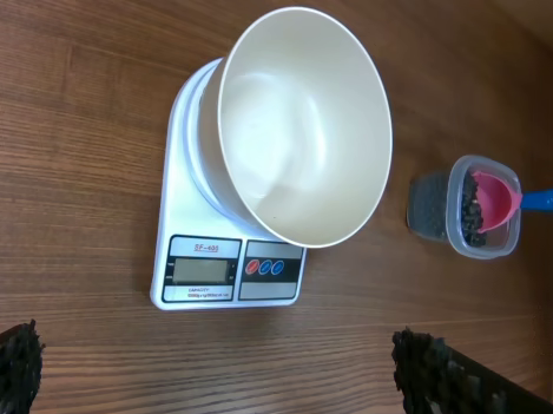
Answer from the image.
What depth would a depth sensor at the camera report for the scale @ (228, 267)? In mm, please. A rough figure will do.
approximately 329 mm

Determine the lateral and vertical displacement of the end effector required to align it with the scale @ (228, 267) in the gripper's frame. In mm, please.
right: 1 mm, down: 113 mm

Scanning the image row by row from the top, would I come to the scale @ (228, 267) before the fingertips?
yes

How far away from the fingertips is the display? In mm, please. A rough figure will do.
approximately 219 mm

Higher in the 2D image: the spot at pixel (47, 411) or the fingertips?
the fingertips

